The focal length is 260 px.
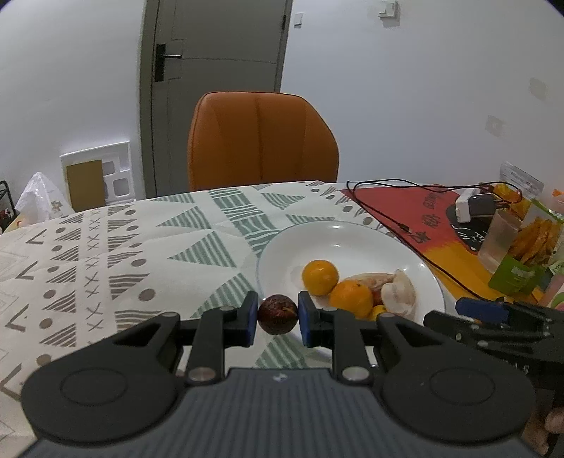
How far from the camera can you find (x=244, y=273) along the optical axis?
0.948 feet

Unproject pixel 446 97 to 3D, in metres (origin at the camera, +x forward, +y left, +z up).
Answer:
(0.642, -0.550, 0.454)

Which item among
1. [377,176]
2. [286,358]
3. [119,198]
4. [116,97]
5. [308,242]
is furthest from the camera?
[119,198]

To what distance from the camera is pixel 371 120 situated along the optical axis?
3.203ft

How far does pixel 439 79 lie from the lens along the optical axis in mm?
642

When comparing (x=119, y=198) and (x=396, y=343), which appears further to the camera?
(x=119, y=198)

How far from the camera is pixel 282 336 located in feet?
0.744

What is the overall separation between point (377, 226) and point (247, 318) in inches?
12.79

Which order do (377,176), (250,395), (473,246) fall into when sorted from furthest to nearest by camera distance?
(377,176), (473,246), (250,395)

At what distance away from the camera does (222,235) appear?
342 mm

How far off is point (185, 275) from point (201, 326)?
19.8cm

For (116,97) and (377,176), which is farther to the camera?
(116,97)

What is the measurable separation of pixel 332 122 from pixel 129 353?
4.316ft

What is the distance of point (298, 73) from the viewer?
52.69 inches

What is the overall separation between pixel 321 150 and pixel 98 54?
1.337 meters

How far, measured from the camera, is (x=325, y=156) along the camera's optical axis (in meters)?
0.775

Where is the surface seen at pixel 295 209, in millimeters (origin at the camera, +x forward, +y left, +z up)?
(423, -26, 42)

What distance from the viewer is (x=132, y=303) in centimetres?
22.8

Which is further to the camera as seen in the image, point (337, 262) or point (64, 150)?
point (64, 150)

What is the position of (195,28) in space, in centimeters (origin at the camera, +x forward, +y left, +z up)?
(108.2, 47.7, 117.3)

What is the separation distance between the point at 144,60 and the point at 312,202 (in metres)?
1.357

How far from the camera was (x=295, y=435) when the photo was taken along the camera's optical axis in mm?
40

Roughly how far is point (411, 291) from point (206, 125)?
56.5 cm
